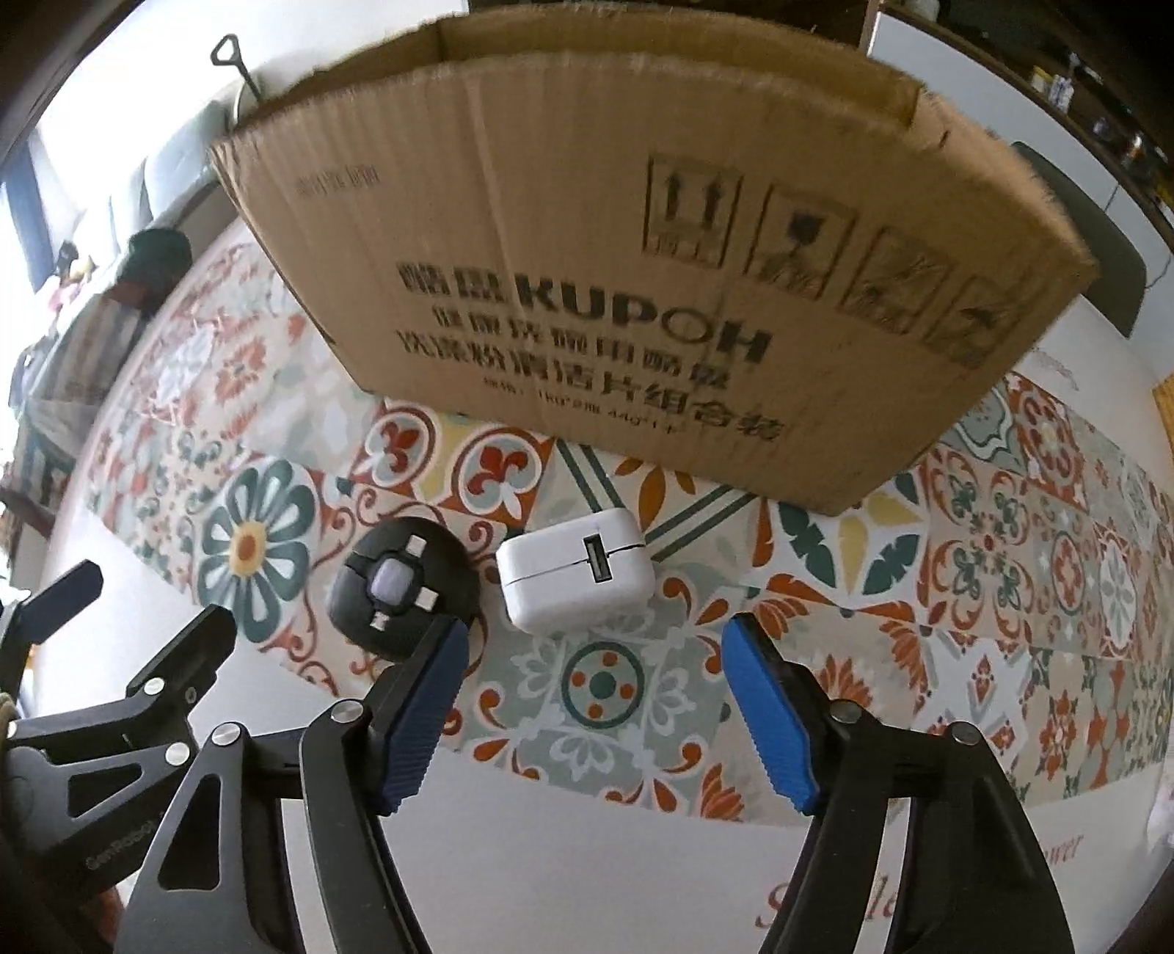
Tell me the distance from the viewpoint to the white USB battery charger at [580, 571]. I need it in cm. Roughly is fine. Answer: Looks like 13 cm.
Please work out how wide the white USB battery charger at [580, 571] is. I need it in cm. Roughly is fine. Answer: The white USB battery charger at [580, 571]: about 3 cm.
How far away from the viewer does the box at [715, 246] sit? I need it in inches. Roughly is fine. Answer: Roughly 3 in.
